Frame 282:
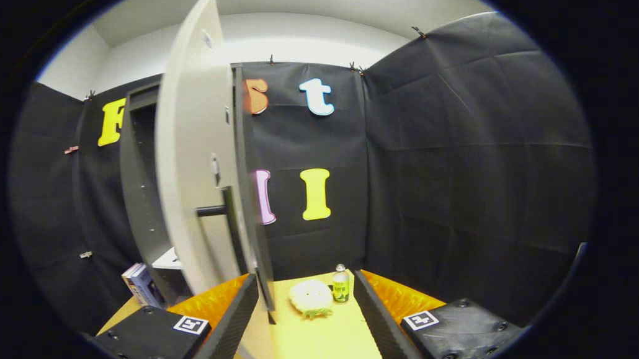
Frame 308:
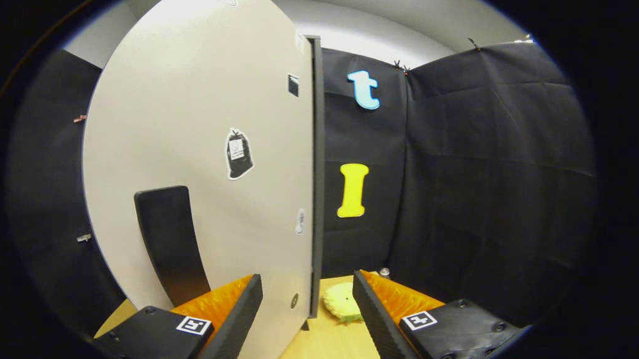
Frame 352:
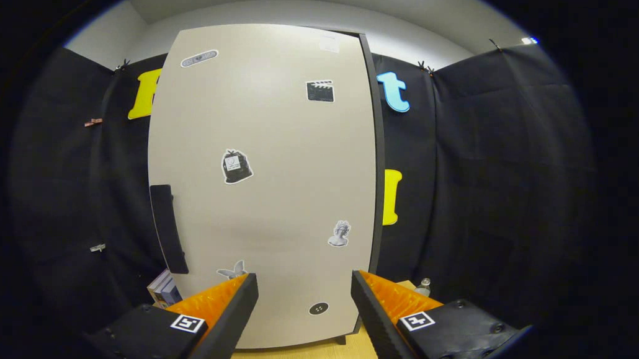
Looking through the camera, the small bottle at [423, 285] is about 51.8 cm away.
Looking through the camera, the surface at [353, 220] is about 33.8 cm away.
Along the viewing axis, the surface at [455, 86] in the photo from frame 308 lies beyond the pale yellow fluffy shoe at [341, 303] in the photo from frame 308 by 22.2 cm.
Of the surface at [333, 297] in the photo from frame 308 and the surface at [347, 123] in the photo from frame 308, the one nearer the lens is the surface at [333, 297] in the photo from frame 308.
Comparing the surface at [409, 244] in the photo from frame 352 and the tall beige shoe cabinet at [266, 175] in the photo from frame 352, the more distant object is the surface at [409, 244] in the photo from frame 352.
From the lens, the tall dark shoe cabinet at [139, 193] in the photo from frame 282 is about 45.0 cm away.
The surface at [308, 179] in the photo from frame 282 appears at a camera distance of 110.7 cm.
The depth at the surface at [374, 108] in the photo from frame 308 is 105.2 cm.
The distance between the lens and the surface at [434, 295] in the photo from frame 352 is 90.3 cm.
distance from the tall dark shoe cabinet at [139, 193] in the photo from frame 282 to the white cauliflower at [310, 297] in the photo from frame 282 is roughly 72.0 cm
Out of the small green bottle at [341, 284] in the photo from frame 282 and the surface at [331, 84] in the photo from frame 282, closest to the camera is the small green bottle at [341, 284] in the photo from frame 282.
